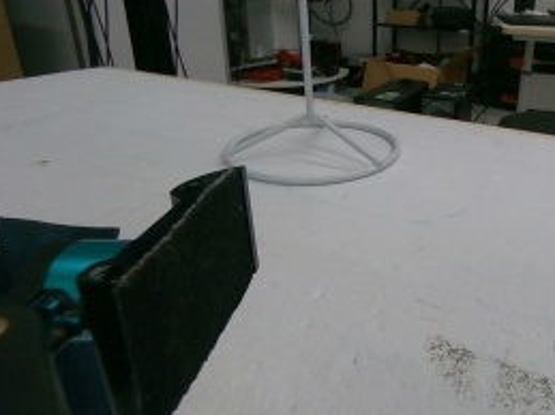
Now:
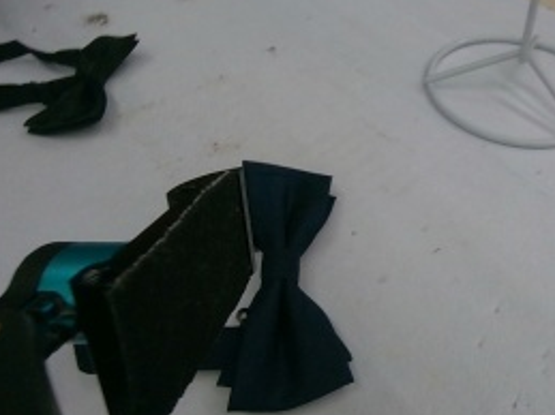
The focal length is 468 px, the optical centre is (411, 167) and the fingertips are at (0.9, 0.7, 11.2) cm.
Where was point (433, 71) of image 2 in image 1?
[232, 151]
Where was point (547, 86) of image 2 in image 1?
[347, 142]
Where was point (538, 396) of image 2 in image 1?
[378, 346]
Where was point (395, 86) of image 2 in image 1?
[192, 167]
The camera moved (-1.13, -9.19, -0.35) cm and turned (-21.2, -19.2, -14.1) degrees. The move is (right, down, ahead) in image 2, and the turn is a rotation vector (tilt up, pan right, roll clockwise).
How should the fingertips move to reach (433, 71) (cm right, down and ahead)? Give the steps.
Match in image 1: (232, 151)
Lens distortion: small
Corrected for the turn = (232, 151) rotated by (21.2, 19.2, 14.1) degrees = (420, -52)
Parallax in y = -52 - 71 = -123 px
Pixels from centre = -52 - 167 = -219 px
Depth = (focal length * move down - pixels from centre * move ahead) / parallax = (468 * (-9.19) - (-219) * (-0.35)) / (-123) = (-4300.92 - 76.65) / (-123) = -4377.57 / (-123) = 35.6 cm
Right of the camera = (x - centre x) * depth / focal length = (433 - 411) * 35.6 / 468 = 1.7 cm
Down from the camera = (y - centre y) * depth / focal length = (71 - 167) * 35.6 / 468 = -7.3 cm
Offset = (right, down, depth) - fingertips = (1.7, -7.3, 35.6) - (0.9, 0.7, 11.2) = (0.8, -8.0, 24.4) cm
Would the fingertips close on that exact spot? no
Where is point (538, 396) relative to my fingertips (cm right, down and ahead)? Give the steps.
Match in image 1: (378, 346)
Lens distortion: small
Corrected for the turn = (378, 346) rotated by (21.2, 19.2, 14.1) degrees = (514, 173)
Parallax in y = 173 - 396 = -223 px
Pixels from centre = 173 - 167 = 6 px
Depth = (focal length * move down - pixels from centre * move ahead) / parallax = (468 * (-9.19) - 6 * (-0.35)) / (-223) = (-4300.92 - (-2.1)) / (-223) = -4298.82 / (-223) = 19.3 cm
Right of the camera = (x - centre x) * depth / focal length = (538 - 411) * 19.3 / 468 = 5.2 cm
Down from the camera = (y - centre y) * depth / focal length = (396 - 167) * 19.3 / 468 = 9.4 cm
Offset = (right, down, depth) - fingertips = (5.2, 9.4, 19.3) - (0.9, 0.7, 11.2) = (4.3, 8.7, 8.1) cm
Would the fingertips close on that exact spot? no
